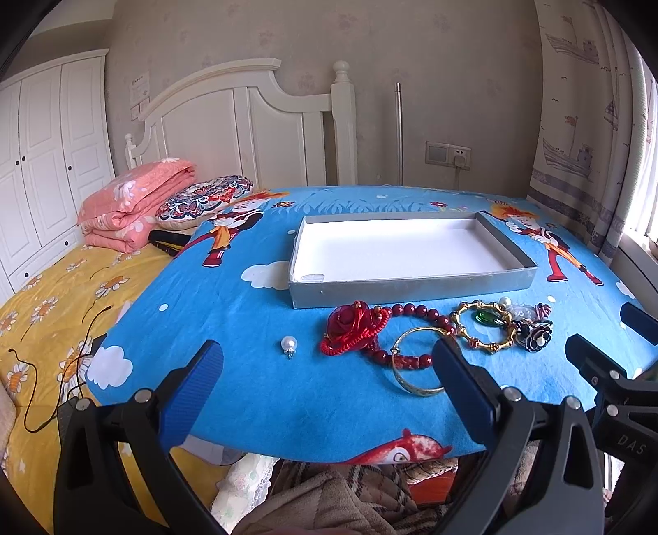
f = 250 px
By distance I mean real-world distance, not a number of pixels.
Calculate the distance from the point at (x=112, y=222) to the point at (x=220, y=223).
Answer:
757 mm
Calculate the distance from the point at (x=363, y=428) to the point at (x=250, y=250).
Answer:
297 mm
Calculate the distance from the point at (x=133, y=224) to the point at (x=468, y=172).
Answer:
1353 mm
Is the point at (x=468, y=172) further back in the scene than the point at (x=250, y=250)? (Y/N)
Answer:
Y
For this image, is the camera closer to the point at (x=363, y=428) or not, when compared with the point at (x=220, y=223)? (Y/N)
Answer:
Y
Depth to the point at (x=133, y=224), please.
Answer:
815 mm
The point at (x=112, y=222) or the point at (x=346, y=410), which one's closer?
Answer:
the point at (x=346, y=410)
